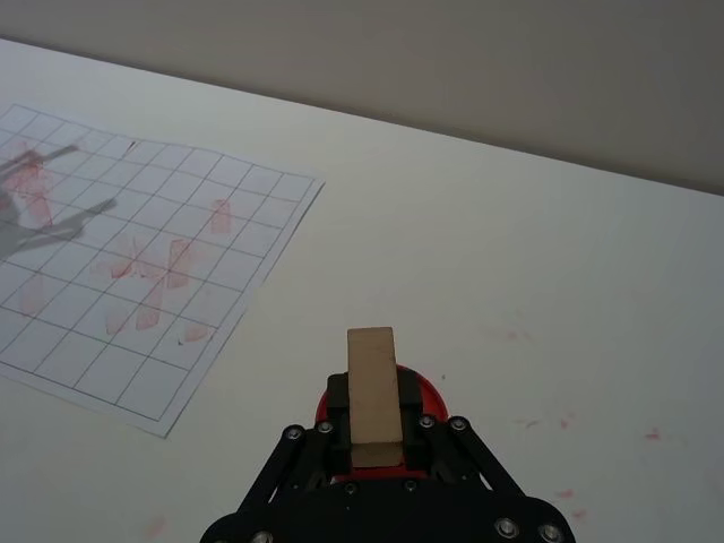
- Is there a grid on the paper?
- Yes, a grid of lines.
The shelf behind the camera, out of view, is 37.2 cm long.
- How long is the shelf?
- 37.2 cm
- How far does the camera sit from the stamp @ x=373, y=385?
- 15.5 centimeters
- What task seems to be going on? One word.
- Stamping
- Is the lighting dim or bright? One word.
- Dim
